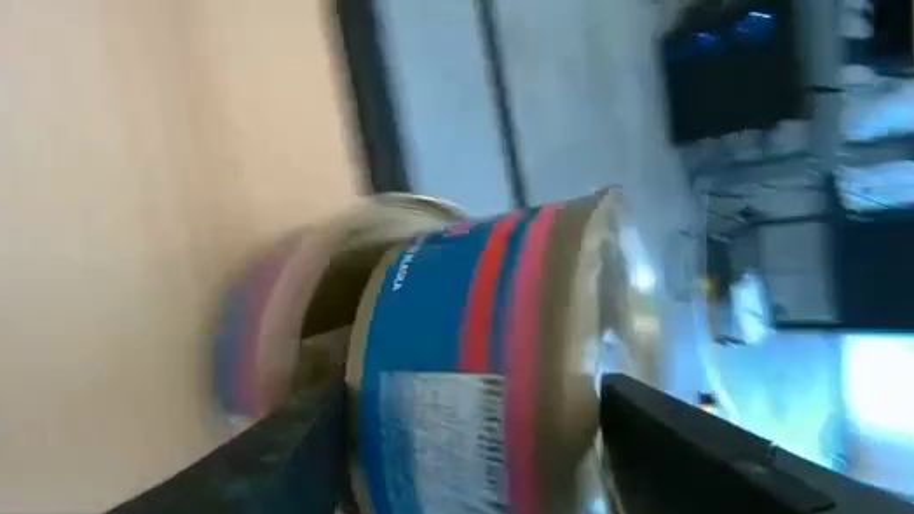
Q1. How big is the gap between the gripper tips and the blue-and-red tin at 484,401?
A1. roughly 22 millimeters

